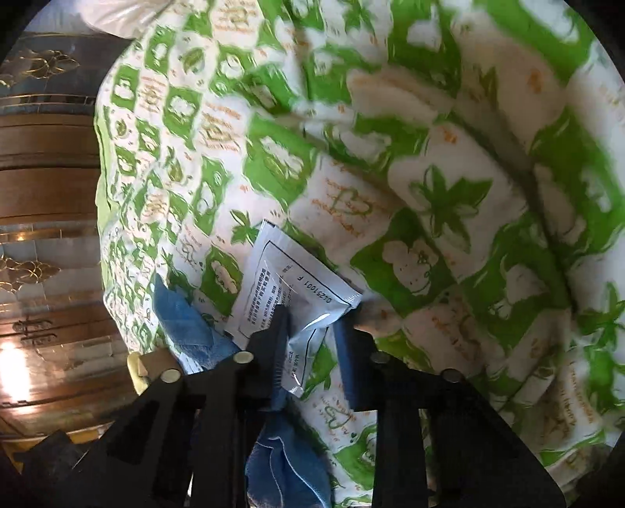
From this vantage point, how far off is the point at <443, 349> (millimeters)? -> 78 mm
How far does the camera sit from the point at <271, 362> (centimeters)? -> 7.8 cm
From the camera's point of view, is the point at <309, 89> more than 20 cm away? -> no
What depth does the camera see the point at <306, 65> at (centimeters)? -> 8.2 cm
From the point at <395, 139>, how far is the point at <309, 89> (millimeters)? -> 45 mm
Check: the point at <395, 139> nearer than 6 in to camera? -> yes
